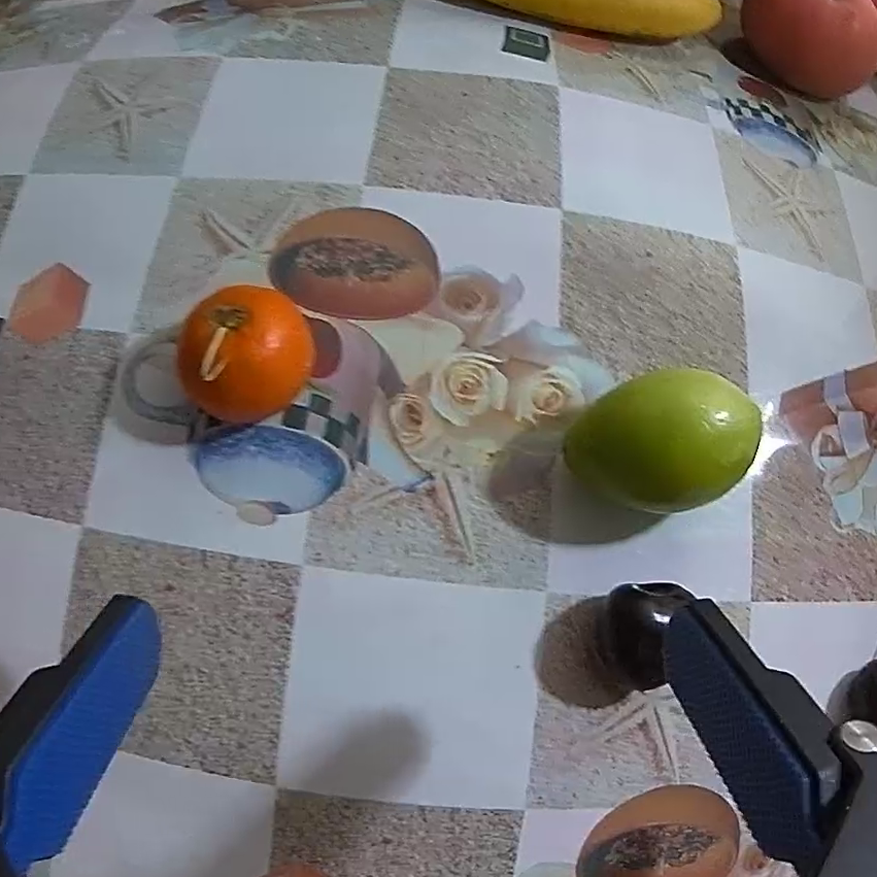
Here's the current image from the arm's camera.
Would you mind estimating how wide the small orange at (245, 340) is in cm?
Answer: 3.6 cm
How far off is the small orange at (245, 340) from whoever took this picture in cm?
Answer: 15.3 cm
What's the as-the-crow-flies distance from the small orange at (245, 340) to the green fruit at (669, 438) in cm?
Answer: 10.7 cm
